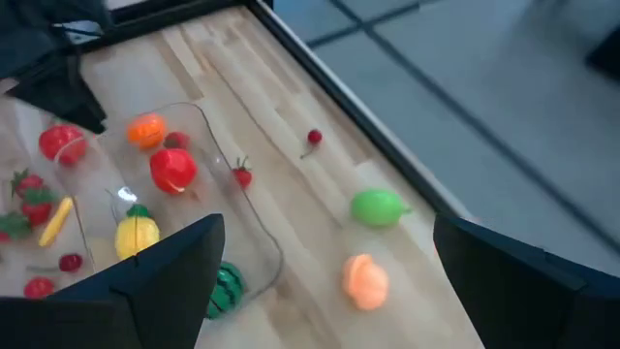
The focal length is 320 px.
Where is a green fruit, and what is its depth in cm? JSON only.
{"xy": [378, 207], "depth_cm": 41.2}
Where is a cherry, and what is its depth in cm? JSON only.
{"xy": [40, 286], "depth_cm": 35.6}
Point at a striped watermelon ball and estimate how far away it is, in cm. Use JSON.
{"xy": [227, 295], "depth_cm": 32.8}
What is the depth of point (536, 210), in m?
1.472
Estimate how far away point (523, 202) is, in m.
1.491
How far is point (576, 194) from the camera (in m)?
1.537
